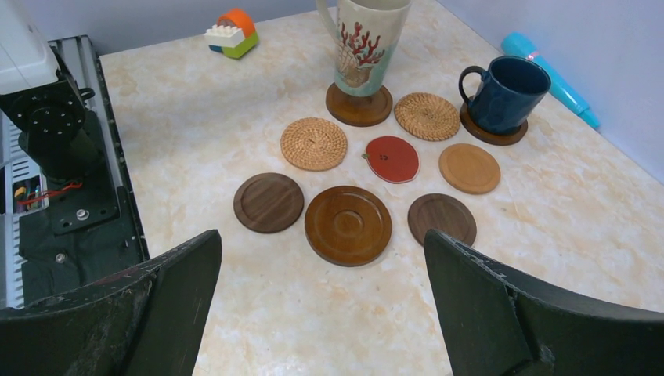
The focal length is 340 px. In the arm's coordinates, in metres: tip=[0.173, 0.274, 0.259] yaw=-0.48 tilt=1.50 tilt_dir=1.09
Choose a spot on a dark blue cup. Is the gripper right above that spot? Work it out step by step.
Dark blue cup: at (506, 89)
Spot straight below the gripper: (305, 352)
Error right in the picture ≈ 0.262 m
Error up in the picture ≈ 0.320 m
Picture right, in the arm's axes = (cos(yaw), sin(yaw)) = (cos(-0.48), sin(-0.48)) = (0.887, -0.462)
Picture up, in the arm's axes = (-sin(yaw), cos(yaw)) = (0.462, 0.887)
Move = error right × picture right + error up × picture up = 0.262 × (0.887, -0.462) + 0.320 × (0.462, 0.887) = (0.380, 0.163) m
Goal = tip + move = (0.173, 0.274) + (0.380, 0.163) = (0.553, 0.437) m
Distance to move = √(0.380² + 0.163²) = 0.413 m
Lined up (within 0.02 m)? 0.413 ≥ 0.02, so no
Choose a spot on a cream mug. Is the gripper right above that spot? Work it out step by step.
Cream mug: at (365, 31)
Spot straight below the gripper: (305, 352)
Error right in the picture ≈ 0.052 m
Error up in the picture ≈ 0.327 m
Picture right, in the arm's axes = (cos(yaw), sin(yaw)) = (cos(-0.48), sin(-0.48)) = (0.887, -0.462)
Picture up, in the arm's axes = (-sin(yaw), cos(yaw)) = (0.462, 0.887)
Move = error right × picture right + error up × picture up = 0.052 × (0.887, -0.462) + 0.327 × (0.462, 0.887) = (0.197, 0.266) m
Goal = tip + move = (0.173, 0.274) + (0.197, 0.266) = (0.370, 0.540) m
Distance to move = √(0.197² + 0.266²) = 0.331 m
Lined up (within 0.02 m)? 0.331 ≥ 0.02, so no
